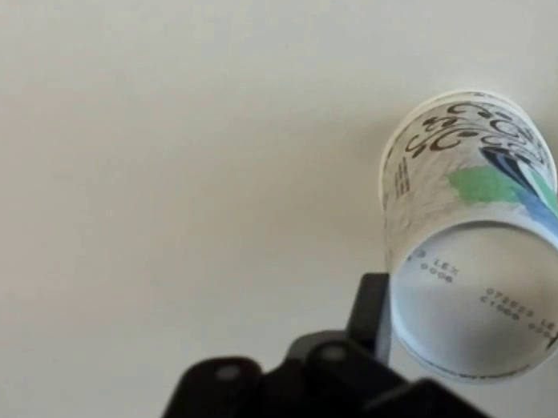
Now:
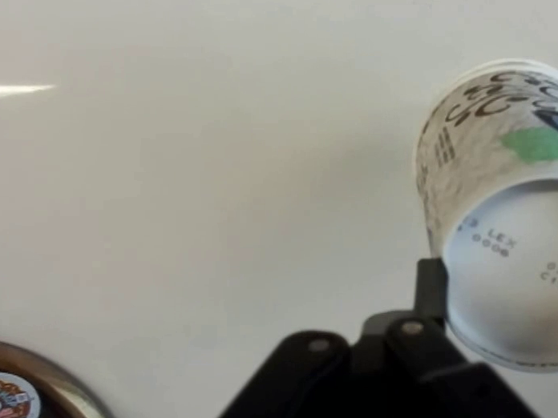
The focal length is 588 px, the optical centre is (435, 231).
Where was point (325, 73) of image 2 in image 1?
[192, 115]
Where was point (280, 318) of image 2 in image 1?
[151, 370]
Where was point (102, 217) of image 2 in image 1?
out of view
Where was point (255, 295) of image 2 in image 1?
[121, 347]
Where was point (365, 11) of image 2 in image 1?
[236, 53]
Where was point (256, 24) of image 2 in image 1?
[112, 60]
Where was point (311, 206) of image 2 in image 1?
[182, 254]
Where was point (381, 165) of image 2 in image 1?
[258, 213]
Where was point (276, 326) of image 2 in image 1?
[147, 378]
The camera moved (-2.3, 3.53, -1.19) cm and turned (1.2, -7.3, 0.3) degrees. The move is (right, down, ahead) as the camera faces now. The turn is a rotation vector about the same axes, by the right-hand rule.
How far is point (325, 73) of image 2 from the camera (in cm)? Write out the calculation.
Match in image 1: (192, 115)
Lens distortion: small
With the camera's turn undone = (192, 115) rotated by (-1.2, 7.3, -0.3) degrees = (276, 133)
Disparity in y = 133 - 73 = 60 px
Pixels from centre = 133 - 231 = -98 px
Depth = (focal length * move down - pixels from centre * move ahead) / disparity = (588 * 3.53 - (-98) * (-1.19)) / 60 = (2075.64 - 116.62) / 60 = 1959.02 / 60 = 32.7 cm
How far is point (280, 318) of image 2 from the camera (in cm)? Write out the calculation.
Match in image 1: (151, 370)
Lens distortion: small
With the camera's turn undone = (151, 370) rotated by (-1.2, 7.3, -0.3) degrees = (238, 377)
Disparity in y = 377 - 318 = 59 px
Pixels from centre = 377 - 231 = 146 px
Depth = (focal length * move down - pixels from centre * move ahead) / disparity = (588 * 3.53 - 146 * (-1.19)) / 59 = (2075.64 - (-173.74)) / 59 = 2249.38 / 59 = 38.1 cm
